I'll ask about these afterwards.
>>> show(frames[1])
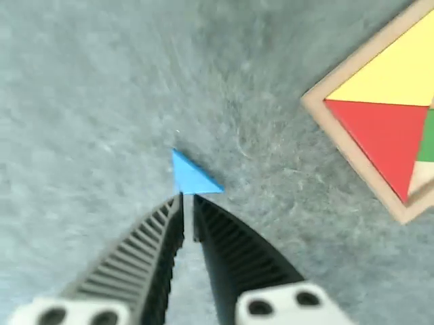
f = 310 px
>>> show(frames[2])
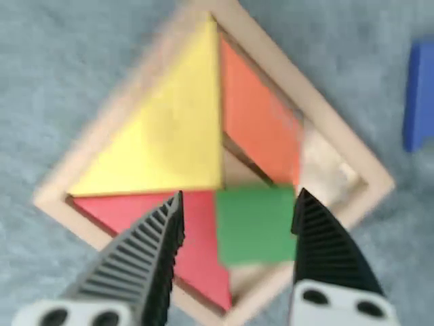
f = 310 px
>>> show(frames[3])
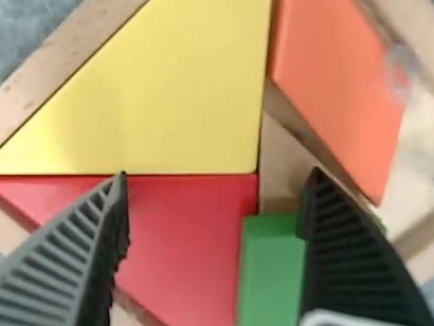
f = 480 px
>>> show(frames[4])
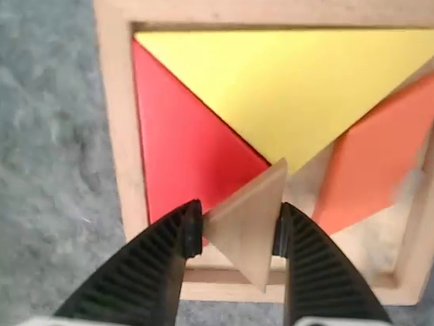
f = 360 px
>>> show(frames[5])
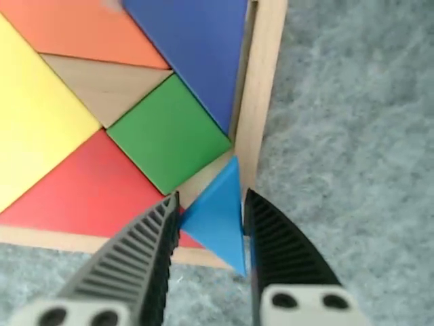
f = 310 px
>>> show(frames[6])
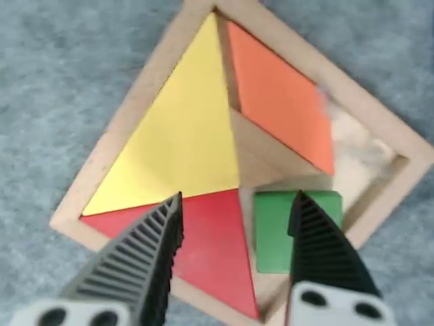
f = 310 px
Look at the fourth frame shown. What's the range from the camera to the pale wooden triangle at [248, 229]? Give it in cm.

11.2

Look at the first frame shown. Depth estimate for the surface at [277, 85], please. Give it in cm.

20.5

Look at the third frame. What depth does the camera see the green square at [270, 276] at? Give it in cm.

13.0

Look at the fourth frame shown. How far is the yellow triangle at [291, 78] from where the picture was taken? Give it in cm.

11.2

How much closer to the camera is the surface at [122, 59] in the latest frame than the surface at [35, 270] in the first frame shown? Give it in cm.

12.3

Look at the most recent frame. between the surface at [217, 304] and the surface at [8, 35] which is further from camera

surface at [217, 304]

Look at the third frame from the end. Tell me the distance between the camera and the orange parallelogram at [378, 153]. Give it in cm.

12.2

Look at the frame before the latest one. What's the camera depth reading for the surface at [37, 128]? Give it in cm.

12.0

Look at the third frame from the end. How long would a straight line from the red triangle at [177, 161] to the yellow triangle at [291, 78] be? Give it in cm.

4.9

